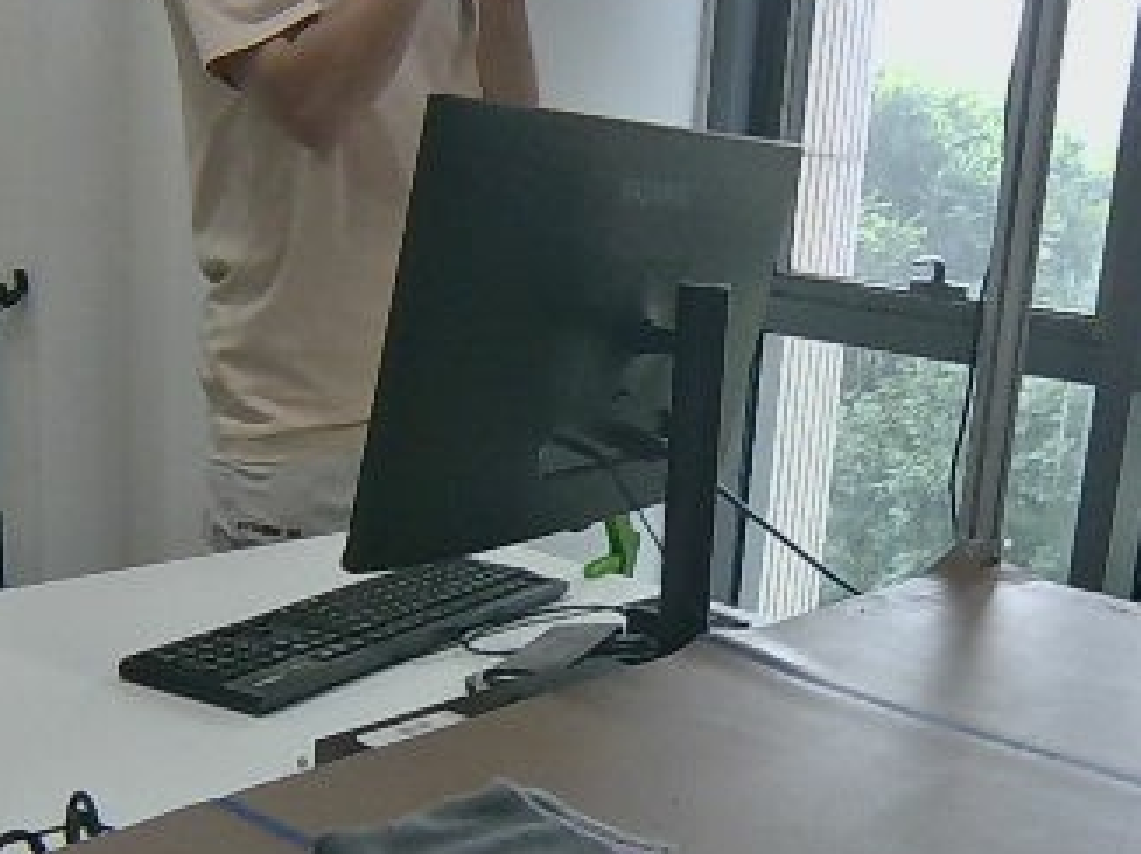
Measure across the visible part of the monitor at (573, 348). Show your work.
Physical size ≈ 31.6 cm
Endpoints: (538, 536), (617, 120)
Size in pixels = sqrt((617 - 538)^2 + (536 - 120)^2) = 423 px
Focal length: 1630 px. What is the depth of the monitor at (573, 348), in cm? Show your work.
Distance = focal length * physical size / size in pixels = 1630 * 31.6 / 423 = 121.8 cm
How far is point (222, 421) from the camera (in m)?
1.887
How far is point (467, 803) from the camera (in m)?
0.785
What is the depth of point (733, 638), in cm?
115.0
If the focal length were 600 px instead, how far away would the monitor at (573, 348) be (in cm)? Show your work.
Distance = focal length * physical size / size in pixels = 600 * 31.6 / 423 = 44.8 cm
